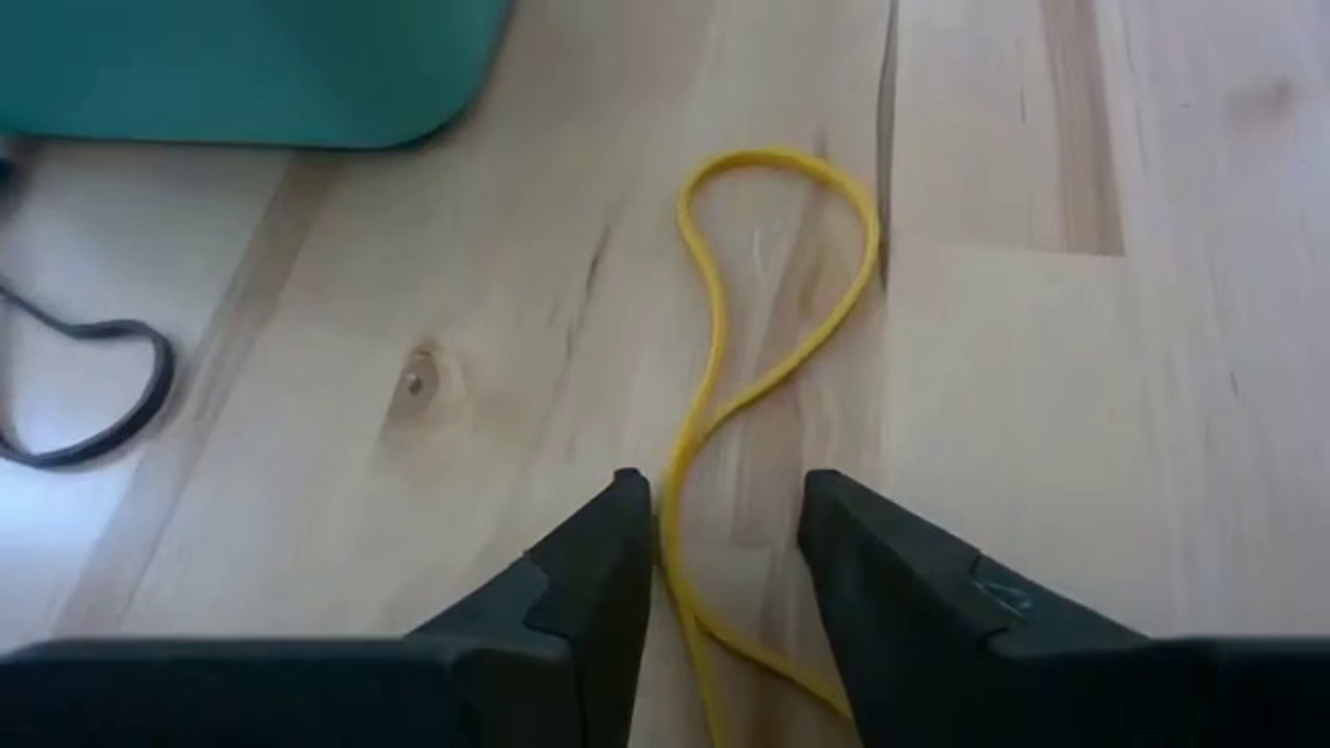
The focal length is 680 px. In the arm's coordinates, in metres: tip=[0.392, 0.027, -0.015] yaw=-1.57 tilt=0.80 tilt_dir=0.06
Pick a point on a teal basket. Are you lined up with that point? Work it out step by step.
Teal basket: pixel (335, 73)
Going straight down, the gripper lands at: (733, 497)
Error right in the image ≈ -0.068 m
Error up in the image ≈ 0.072 m
Image right, in the arm's axes = (cos(yaw), sin(yaw)) = (cos(-1.57), sin(-1.57)) = (0.001, -1.000)
Image up, in the arm's axes = (-sin(yaw), cos(yaw)) = (1.000, 0.001)
Move = error right × image right + error up × image up = -0.068 × (0.001, -1.000) + 0.072 × (1.000, 0.001) = (0.072, 0.068) m
Target = tip + move = (0.392, 0.027) + (0.072, 0.068) = (0.464, 0.095) m
Length of the move = √(0.072² + 0.068²) = 0.099 m
Lined up (within 0.02 m)? 0.099 ≥ 0.02, so no
